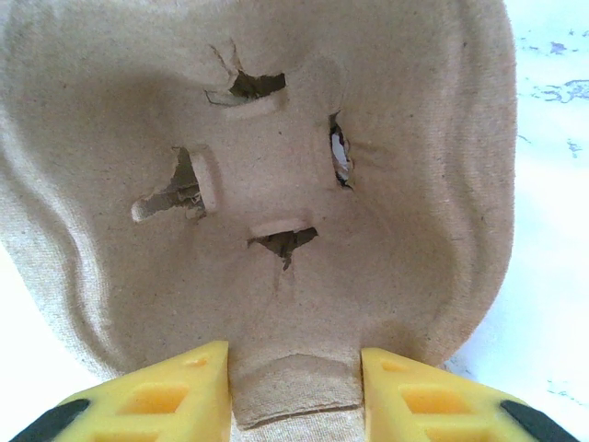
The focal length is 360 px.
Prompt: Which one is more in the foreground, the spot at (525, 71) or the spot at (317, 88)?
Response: spot at (317, 88)

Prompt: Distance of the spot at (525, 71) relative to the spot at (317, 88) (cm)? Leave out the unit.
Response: 8.1

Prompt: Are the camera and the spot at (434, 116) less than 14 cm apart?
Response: Yes

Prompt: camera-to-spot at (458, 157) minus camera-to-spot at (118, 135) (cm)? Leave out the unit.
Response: -2.4

